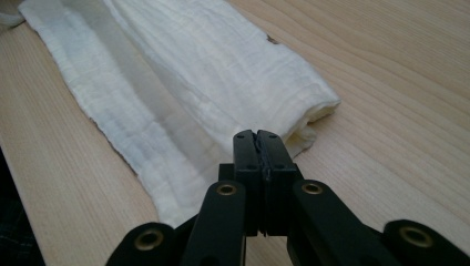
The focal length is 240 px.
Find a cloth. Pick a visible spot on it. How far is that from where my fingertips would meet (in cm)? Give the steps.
Where the fingertips would meet: at (253, 146), depth ≈ 11.2 cm
Cloth: at (183, 72), depth ≈ 17.6 cm
Ahead = object depth − fingertip depth = 17.6 − 11.2 = 6.4 cm
Right of the fingertips ≈ -4.6 cm
Down from the fingertips ≈ -5.1 cm
Straight-line distance = √(ahead² + right² + down²) = √(6.4² + (-4.6)² + (-5.1)²) = 9.4 cm
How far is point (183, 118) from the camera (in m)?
0.164
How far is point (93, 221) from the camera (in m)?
0.136
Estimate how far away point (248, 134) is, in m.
0.100
